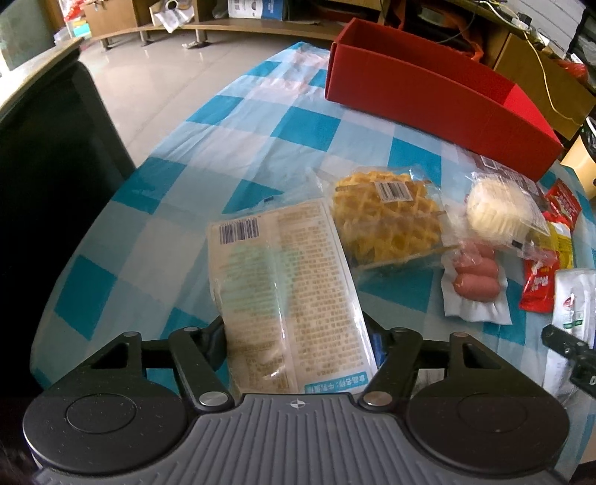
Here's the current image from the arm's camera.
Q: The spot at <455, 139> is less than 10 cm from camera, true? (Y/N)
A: N.
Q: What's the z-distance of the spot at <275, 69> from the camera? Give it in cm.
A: 30.9
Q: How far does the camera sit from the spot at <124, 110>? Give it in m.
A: 0.708
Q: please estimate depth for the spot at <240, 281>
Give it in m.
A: 0.133
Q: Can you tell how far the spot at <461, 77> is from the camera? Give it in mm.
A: 302
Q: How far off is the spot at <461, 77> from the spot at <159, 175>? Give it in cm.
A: 42.3
